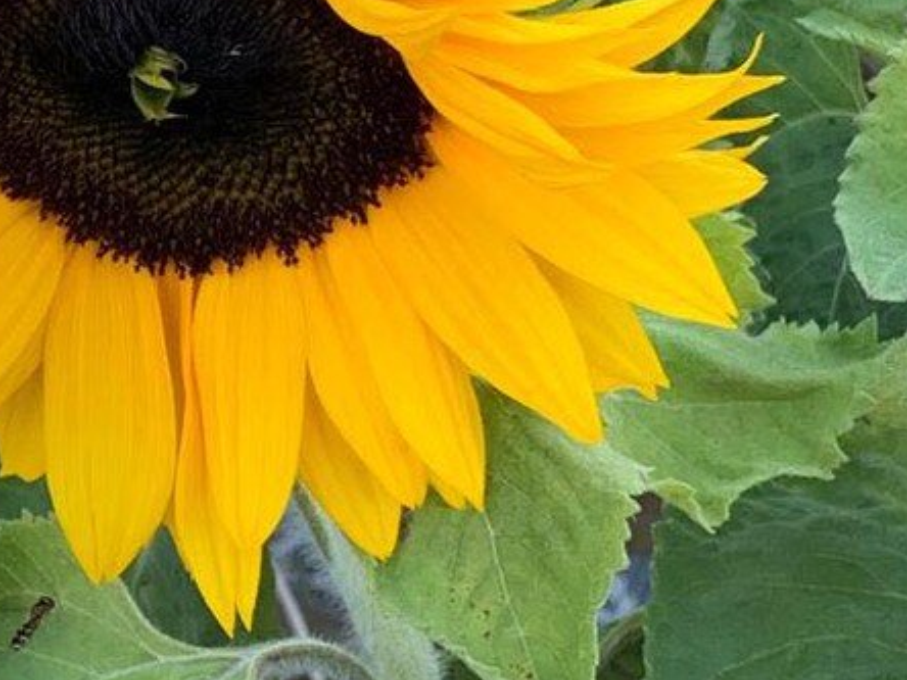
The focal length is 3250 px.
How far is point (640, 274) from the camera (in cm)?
51.9
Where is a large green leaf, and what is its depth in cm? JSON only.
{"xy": [528, 578], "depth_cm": 52.0}
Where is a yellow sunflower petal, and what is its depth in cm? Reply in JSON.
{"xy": [197, 499], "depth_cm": 55.9}
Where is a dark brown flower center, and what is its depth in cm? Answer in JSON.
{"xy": [156, 64], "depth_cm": 54.6}
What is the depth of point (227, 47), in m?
0.543
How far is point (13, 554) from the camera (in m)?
0.630
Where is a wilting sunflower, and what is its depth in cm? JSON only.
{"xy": [152, 88], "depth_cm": 55.4}
